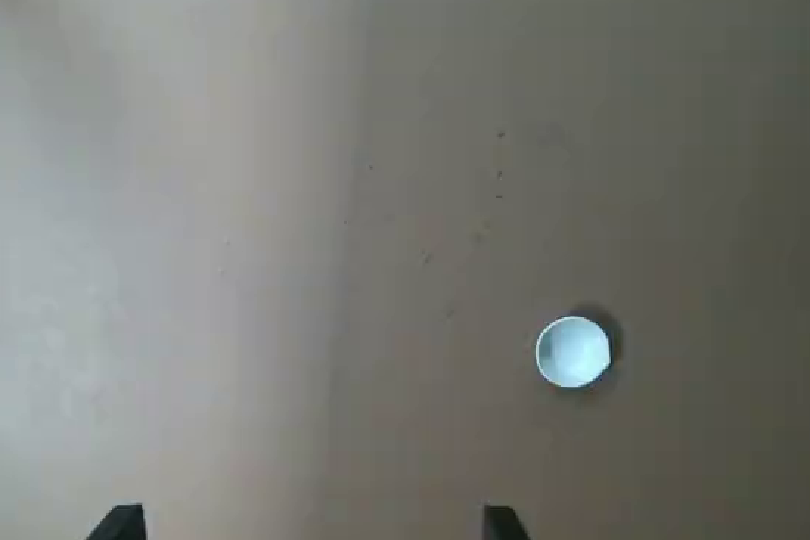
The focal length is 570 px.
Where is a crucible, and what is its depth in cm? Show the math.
Pixel: (571, 353)
Edge pixels: (534, 351), (613, 351)
Apparent size = 613 - 534 = 79 px
True size ≈ 6.9 cm
Distance = focal length * true size / apparent size = 570 * 6.9 / 79 = 49.8 cm
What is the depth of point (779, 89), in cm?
49.2
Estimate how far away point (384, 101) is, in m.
0.521
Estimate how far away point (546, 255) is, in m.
0.530
